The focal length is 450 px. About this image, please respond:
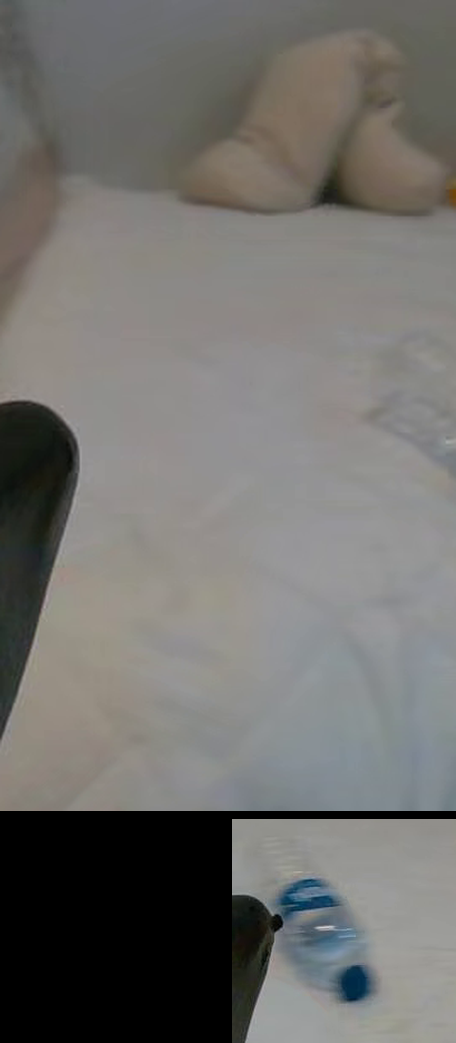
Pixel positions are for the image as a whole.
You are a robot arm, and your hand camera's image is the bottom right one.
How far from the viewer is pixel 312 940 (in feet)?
1.26

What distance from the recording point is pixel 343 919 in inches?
15.85

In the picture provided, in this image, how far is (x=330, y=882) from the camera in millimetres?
512

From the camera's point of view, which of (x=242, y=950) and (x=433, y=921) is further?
(x=433, y=921)

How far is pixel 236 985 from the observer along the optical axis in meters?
0.08

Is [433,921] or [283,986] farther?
[433,921]

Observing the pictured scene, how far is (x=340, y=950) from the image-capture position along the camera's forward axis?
394 millimetres

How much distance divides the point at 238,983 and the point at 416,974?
29.4 cm

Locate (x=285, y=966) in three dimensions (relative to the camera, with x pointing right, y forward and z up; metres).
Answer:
(-0.047, 0.380, -0.029)

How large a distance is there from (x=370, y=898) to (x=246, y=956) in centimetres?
39.1

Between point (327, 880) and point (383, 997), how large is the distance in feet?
0.67

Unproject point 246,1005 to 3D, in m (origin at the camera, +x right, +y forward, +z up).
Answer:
(-0.019, 0.093, -0.014)

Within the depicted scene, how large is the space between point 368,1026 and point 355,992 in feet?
0.11

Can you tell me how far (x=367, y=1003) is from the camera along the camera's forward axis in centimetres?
34.5

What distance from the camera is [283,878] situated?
1.698ft

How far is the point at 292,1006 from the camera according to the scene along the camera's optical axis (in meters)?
0.35
